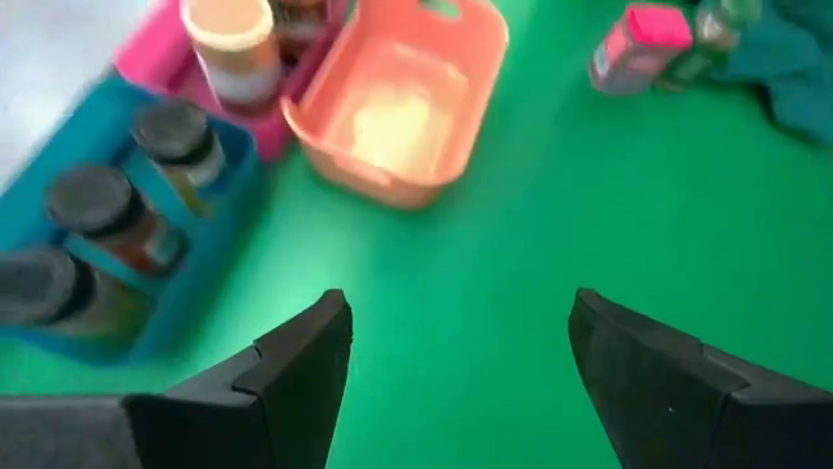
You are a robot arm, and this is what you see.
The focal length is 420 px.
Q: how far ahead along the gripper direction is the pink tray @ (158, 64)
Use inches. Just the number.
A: 11.5
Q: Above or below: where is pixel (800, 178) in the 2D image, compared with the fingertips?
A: Above
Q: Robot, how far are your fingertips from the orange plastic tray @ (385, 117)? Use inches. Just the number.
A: 13.5
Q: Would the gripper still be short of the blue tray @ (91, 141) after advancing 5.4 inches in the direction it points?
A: Yes
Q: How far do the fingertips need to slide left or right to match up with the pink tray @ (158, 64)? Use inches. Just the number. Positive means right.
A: -9.4
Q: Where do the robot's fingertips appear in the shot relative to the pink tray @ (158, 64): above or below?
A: Below
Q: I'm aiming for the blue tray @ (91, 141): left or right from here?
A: left
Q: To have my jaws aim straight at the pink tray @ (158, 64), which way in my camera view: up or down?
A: up
